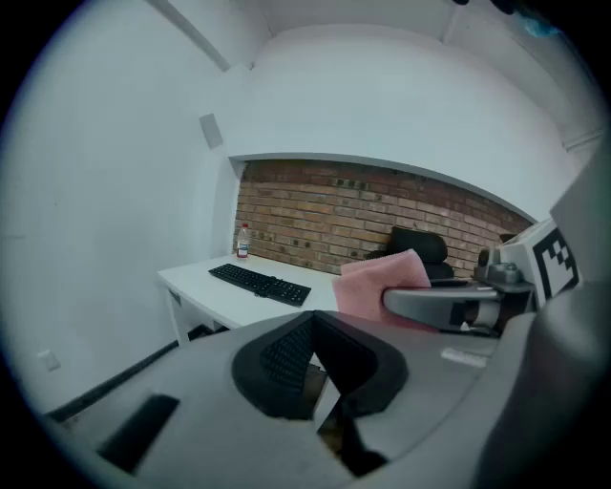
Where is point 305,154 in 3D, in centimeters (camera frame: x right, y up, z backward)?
(-2.2, 49.9, -72.6)

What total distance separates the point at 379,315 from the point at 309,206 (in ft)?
2.643

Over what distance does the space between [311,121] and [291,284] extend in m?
0.853

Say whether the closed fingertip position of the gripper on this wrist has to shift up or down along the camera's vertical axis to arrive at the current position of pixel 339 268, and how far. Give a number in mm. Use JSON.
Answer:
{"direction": "down", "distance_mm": 102}

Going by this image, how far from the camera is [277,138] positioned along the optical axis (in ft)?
2.358

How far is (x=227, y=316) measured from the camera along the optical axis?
35.5 centimetres

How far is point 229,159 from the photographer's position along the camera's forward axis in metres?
0.842

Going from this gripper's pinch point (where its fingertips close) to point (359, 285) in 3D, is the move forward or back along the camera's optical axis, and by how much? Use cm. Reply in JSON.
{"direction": "forward", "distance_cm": 3.0}

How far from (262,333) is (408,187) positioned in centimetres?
97.6

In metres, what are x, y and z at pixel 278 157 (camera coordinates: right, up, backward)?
(-0.190, 0.536, -0.801)

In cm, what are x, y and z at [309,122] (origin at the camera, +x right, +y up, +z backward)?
(0.4, 67.3, -66.1)

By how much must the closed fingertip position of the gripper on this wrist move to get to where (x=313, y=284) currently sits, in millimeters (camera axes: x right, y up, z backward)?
(14, -143, -565)

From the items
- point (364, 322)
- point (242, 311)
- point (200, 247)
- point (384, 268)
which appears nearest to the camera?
point (364, 322)

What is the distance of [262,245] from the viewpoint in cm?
97.5

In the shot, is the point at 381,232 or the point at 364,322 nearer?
the point at 364,322

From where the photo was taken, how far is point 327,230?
0.860m

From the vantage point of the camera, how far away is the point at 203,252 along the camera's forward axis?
867 millimetres

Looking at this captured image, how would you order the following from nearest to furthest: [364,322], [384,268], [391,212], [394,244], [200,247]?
[364,322] < [384,268] < [394,244] < [391,212] < [200,247]

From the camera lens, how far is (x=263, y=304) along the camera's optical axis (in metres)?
0.450

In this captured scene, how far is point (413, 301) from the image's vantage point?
0.341 ft

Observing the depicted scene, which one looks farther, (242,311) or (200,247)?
(200,247)

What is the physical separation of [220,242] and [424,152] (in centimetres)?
135.8

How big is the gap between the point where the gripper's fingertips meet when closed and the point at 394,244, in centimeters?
69.5

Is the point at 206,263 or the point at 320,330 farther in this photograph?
the point at 206,263

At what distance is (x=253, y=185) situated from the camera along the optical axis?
3.140 ft

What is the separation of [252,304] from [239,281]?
0.136m
